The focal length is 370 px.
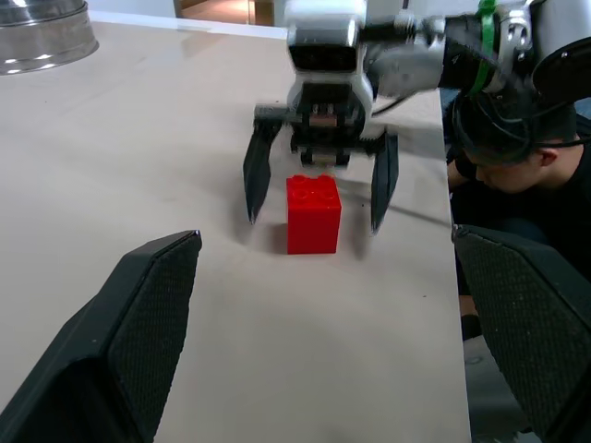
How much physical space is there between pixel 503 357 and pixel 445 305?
128mm

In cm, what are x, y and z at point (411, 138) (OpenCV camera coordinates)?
(11.2, -8.1, 35.4)

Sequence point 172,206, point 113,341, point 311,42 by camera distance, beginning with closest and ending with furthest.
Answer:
1. point 113,341
2. point 311,42
3. point 172,206

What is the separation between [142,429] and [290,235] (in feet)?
0.514

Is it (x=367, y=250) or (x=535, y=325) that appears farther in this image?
(x=367, y=250)

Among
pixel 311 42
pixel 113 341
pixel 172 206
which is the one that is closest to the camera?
pixel 113 341

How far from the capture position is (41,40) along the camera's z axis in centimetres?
45.9

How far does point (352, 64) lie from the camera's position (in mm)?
215

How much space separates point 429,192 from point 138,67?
1.382ft

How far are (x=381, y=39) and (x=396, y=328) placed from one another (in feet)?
0.581

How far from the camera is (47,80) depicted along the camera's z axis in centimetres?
44.1

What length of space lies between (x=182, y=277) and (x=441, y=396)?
0.134 m

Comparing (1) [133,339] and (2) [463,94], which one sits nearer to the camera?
(1) [133,339]

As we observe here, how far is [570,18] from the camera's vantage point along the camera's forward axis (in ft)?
0.818

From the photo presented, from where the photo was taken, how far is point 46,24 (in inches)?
18.10

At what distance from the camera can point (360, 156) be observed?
32.0 centimetres

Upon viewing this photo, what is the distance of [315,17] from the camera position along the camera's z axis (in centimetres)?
19.5

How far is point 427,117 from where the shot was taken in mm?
396

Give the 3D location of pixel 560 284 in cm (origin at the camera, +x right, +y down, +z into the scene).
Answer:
(4.8, 1.1, 6.5)

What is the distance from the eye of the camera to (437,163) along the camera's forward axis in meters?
0.320

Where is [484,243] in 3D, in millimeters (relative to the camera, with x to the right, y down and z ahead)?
(44, 5, 85)

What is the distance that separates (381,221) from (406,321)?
0.081 meters

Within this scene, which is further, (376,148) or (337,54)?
(376,148)
